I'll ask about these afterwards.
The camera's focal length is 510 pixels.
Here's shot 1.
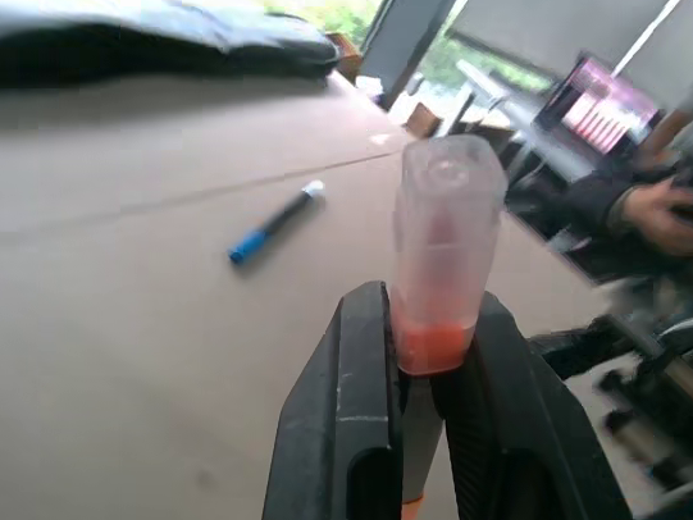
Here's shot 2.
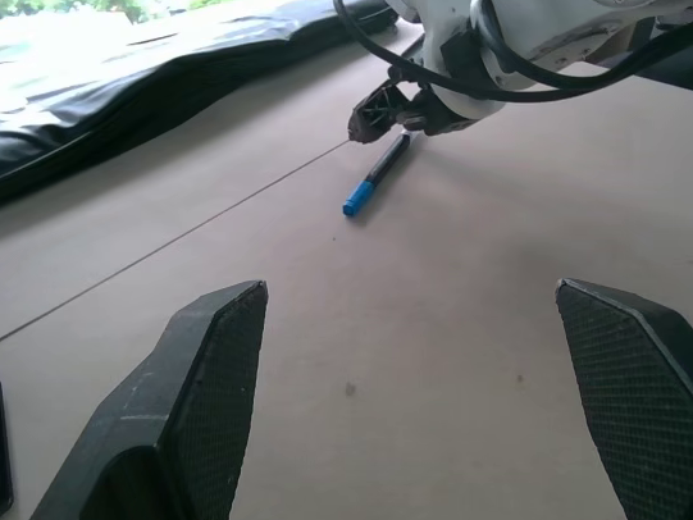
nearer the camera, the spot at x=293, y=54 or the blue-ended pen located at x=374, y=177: blue-ended pen located at x=374, y=177
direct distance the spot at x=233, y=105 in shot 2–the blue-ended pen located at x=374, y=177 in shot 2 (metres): 0.193
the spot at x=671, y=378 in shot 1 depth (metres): 0.189
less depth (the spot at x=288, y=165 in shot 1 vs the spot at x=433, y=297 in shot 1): spot at x=433, y=297 in shot 1
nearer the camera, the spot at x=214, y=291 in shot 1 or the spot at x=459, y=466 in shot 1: spot at x=459, y=466 in shot 1
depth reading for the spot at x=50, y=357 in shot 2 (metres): 0.244
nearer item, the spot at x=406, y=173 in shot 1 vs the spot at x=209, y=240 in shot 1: spot at x=406, y=173 in shot 1
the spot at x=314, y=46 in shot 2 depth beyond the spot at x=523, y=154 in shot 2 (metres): 0.160
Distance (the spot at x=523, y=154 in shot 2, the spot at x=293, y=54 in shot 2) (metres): 0.275
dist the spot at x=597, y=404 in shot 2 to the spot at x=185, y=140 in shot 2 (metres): 0.408
